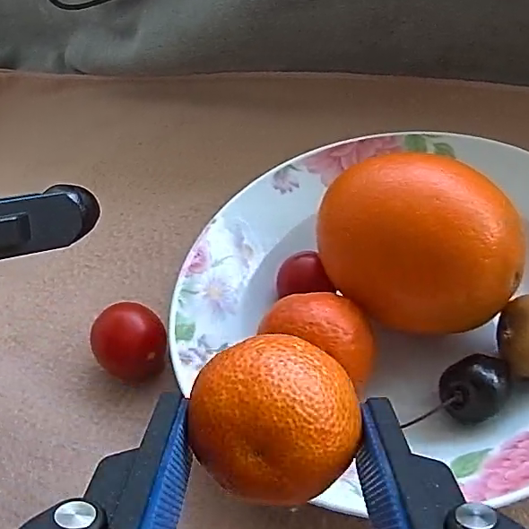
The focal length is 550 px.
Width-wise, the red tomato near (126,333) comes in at 3.4 cm.
